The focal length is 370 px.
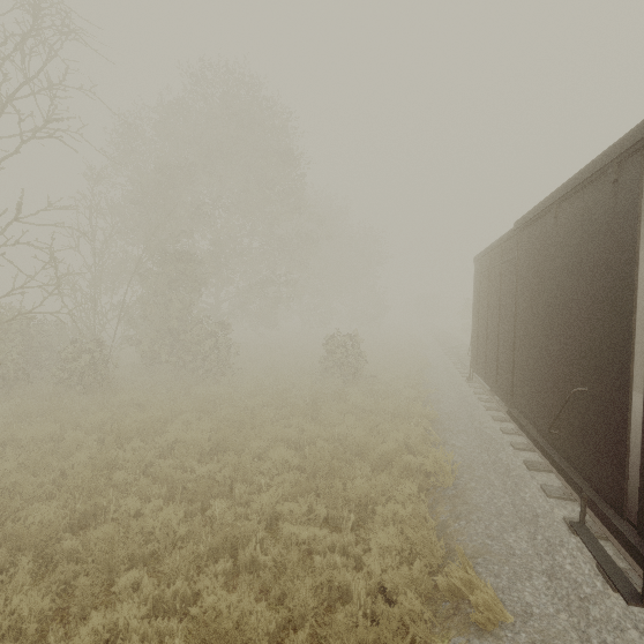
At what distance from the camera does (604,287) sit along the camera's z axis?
376 cm

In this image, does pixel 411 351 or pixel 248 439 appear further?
pixel 411 351

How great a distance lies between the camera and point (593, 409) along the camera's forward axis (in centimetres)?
393

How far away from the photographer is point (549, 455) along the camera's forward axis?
4.84 meters

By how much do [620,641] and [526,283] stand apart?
4.81 meters

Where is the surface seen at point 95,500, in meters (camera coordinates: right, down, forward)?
(-3.69, 2.91, 6.31)

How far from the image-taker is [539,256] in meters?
5.82

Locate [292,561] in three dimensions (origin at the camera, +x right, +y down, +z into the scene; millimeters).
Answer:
(-364, 3058, 4856)

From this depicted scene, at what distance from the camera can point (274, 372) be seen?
17.4 m

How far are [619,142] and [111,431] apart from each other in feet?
35.4

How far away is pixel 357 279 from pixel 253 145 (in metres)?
18.4

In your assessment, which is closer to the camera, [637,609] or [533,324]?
[637,609]

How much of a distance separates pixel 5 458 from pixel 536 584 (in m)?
10.1

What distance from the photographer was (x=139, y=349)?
672 inches

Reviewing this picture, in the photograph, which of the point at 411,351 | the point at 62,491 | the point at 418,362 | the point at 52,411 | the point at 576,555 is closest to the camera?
the point at 576,555

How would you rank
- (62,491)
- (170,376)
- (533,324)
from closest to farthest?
(533,324)
(62,491)
(170,376)

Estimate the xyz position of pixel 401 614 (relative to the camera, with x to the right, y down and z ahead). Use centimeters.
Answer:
(91, 331, 427)

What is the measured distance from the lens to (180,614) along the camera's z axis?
4.65m

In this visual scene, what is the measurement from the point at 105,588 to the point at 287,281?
19.2 meters

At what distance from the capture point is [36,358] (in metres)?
16.0

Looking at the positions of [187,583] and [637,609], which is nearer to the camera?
[637,609]
